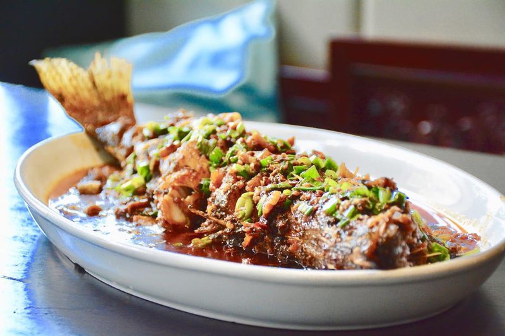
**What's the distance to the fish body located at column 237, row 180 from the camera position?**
0.587 meters.

